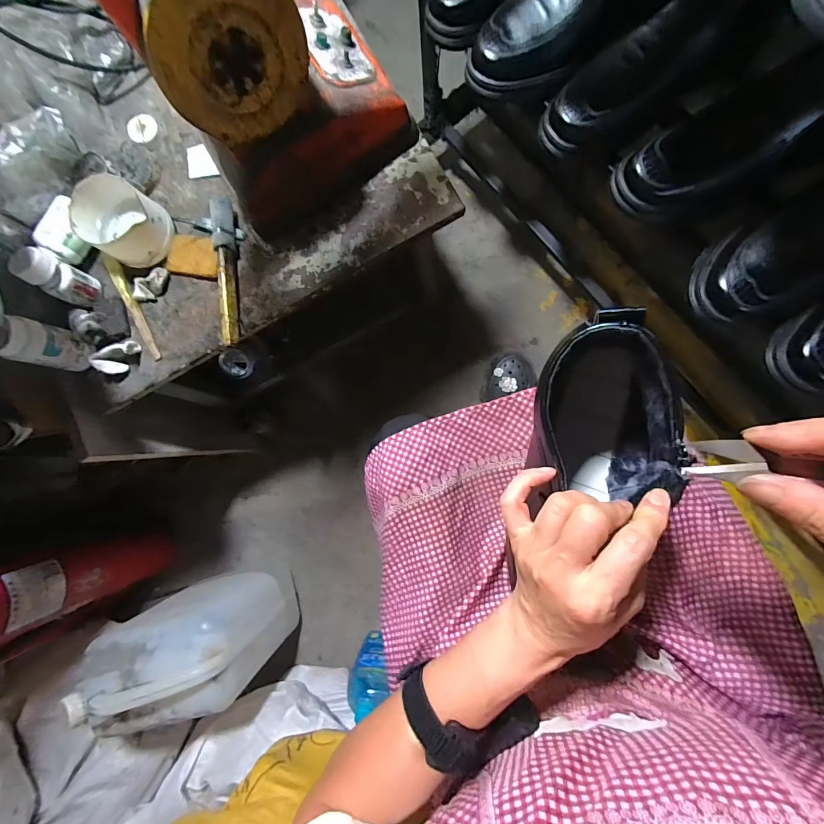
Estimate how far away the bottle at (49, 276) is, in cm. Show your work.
Edges: (12, 253), (99, 300)
Real span ≈ 12.2 cm
Apparent span = sqrt((99 - 12)^2 + (300 - 253)^2) = 99 px
Focal length ≈ 370 px
Depth = focal length * real span / apparent span = 370 * 12.2 / 99 = 45.6 cm
